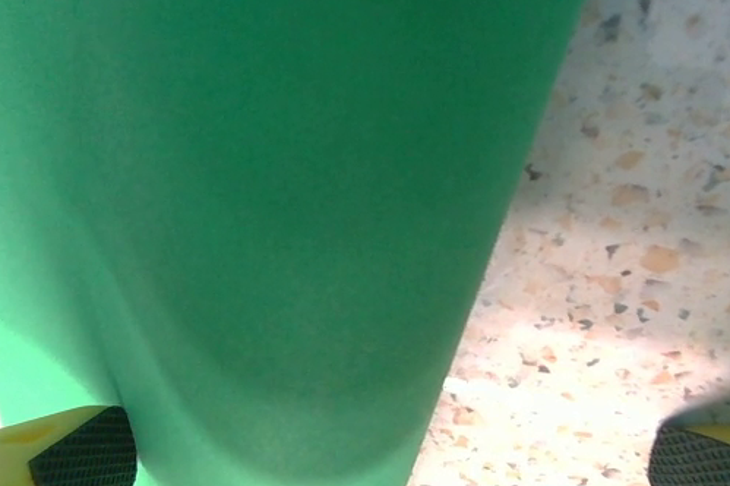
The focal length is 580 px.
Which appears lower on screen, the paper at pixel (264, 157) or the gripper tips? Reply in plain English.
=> The gripper tips are lower in the frame.
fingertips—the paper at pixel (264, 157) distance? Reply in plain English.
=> The distance separating the paper from the fingertips is 0.05m.
